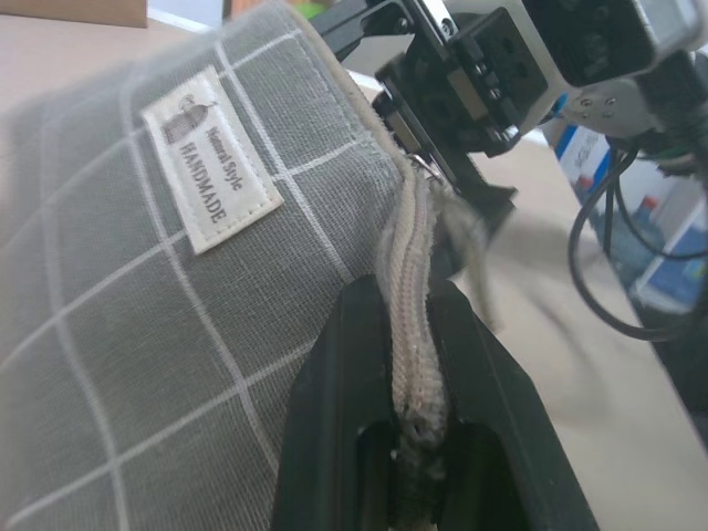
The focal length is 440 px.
What is the distance between the camera and the white label at [211, 160]? Measure in metres.
The depth at the white label at [211, 160] is 0.114 m.

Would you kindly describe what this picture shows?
A black gripper holds the strap of a grey fabric item with white grid lines and a sewn-on label, while another robotic gripper is at work behind it above a pale table.

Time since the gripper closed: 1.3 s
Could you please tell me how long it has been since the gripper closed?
1.3 s

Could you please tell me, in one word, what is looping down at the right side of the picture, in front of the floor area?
Cable

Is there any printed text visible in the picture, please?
Yes, there is.

Any idea how wide the white label at [211, 160] is? Measure in metres.
The true width of the white label at [211, 160] is 0.024 m.

